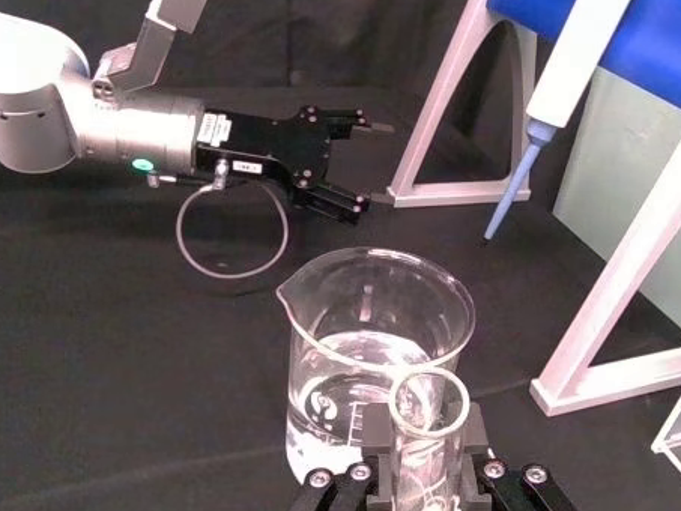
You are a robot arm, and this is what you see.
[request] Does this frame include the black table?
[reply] Yes.
